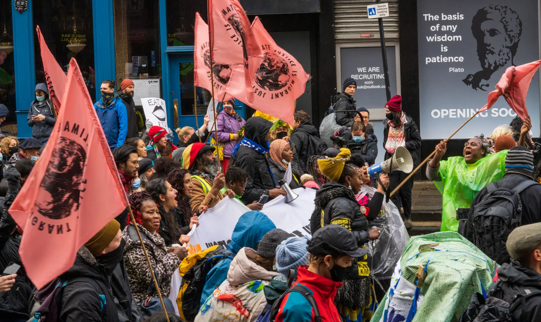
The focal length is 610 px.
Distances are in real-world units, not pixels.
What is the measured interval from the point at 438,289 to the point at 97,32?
459 inches

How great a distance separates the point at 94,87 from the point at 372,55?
613cm

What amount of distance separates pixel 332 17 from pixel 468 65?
3034 millimetres

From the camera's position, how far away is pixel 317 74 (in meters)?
13.5

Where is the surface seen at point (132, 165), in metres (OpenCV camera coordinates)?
(-1.50, 0.05, 6.68)

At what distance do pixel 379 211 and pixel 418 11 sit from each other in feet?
27.4

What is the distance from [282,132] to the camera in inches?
364

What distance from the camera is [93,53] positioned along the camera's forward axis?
13.6m

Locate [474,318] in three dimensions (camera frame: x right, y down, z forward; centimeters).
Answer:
(106, 82, 318)

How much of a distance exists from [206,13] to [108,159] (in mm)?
10467

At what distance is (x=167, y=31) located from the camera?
1344 centimetres

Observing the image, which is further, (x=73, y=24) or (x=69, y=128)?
(x=73, y=24)

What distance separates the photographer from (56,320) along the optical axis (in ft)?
10.8

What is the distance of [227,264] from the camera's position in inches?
170

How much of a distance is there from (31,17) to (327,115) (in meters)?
7.04

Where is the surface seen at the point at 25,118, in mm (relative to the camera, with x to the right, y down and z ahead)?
(-5392, -931, 13539)

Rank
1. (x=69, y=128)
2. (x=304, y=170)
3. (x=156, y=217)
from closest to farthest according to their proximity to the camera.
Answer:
(x=69, y=128)
(x=156, y=217)
(x=304, y=170)

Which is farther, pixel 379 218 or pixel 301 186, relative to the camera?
pixel 301 186

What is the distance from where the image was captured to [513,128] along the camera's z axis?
8.23 meters

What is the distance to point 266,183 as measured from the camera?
7207 millimetres

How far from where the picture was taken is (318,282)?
3.30m

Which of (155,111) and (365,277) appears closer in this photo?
(365,277)

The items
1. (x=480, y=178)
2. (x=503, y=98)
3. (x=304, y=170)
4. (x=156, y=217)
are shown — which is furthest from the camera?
(x=503, y=98)
